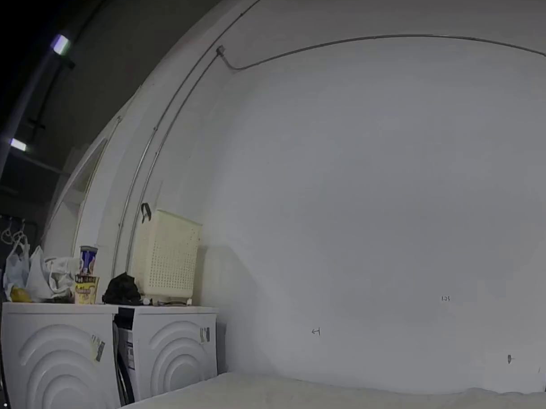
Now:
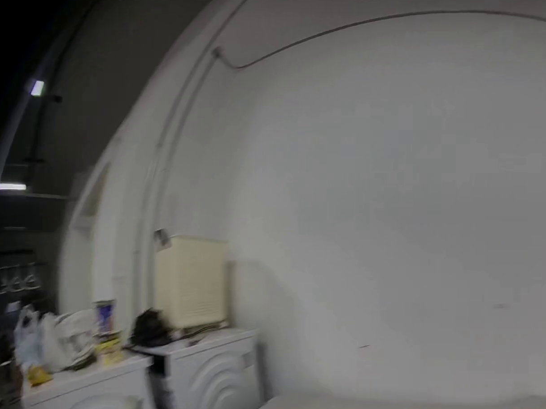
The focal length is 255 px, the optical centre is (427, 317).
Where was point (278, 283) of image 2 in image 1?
[245, 267]
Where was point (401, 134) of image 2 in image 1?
[372, 141]
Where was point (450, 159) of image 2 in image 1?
[411, 164]
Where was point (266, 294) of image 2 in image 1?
[232, 277]
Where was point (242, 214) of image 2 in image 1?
[221, 202]
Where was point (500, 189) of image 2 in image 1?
[454, 193]
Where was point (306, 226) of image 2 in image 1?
[276, 216]
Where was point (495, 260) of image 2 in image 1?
[444, 256]
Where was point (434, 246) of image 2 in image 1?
[388, 240]
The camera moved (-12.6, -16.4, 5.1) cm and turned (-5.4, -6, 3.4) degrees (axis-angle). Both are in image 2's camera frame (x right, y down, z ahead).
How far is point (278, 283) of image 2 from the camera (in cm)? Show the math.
In image 1: (245, 267)
Lens distortion: too large to triangulate
Depth by eye ≈ 126.8 cm
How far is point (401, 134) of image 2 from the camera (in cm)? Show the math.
In image 1: (372, 141)
Lens distortion: too large to triangulate
Depth by eye ≈ 112.9 cm
